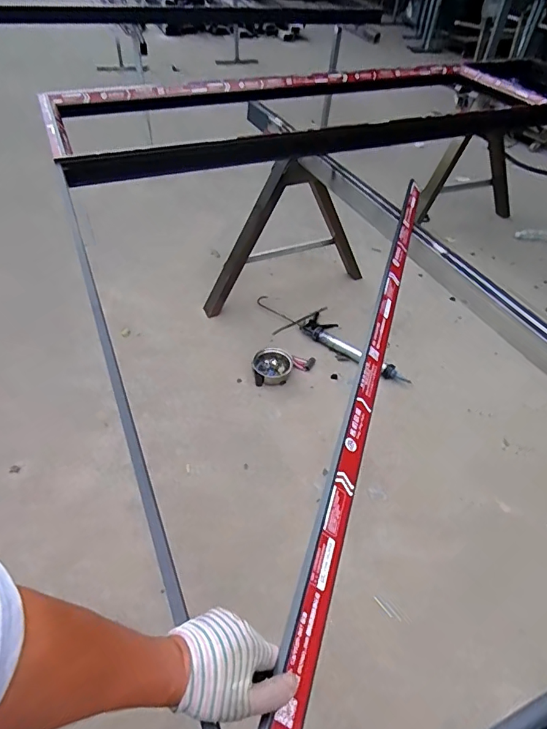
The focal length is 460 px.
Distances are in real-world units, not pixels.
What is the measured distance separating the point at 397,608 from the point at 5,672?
4.420 feet

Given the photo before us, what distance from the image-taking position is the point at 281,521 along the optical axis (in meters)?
1.511

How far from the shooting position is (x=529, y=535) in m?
1.481

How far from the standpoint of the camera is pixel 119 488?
1588mm

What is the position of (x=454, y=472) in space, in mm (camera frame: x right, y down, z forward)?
(664, 397, 1679)

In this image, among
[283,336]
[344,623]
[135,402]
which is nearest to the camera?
[344,623]

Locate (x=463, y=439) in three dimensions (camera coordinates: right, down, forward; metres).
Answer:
(0.744, 0.294, 1.792)

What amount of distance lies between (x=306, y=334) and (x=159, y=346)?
2.190ft

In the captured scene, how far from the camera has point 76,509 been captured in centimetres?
153.3

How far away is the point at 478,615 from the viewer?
1.312 metres

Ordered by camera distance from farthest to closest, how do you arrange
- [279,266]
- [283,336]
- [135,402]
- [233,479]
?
[279,266]
[283,336]
[135,402]
[233,479]

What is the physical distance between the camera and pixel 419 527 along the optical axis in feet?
5.007

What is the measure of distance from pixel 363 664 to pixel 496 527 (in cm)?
60.4

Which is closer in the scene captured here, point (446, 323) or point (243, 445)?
point (243, 445)

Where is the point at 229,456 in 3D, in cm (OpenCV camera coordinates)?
(-15.9, 33.4, 165.9)

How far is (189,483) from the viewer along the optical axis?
1583mm

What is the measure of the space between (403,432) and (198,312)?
3.506 feet

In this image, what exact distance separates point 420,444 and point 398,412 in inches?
6.35

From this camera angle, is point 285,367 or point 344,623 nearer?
point 344,623

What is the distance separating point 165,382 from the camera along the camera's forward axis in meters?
1.949

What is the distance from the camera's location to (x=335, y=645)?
4.519 feet

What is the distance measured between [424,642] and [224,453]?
2.787 ft

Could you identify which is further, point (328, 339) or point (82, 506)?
point (328, 339)
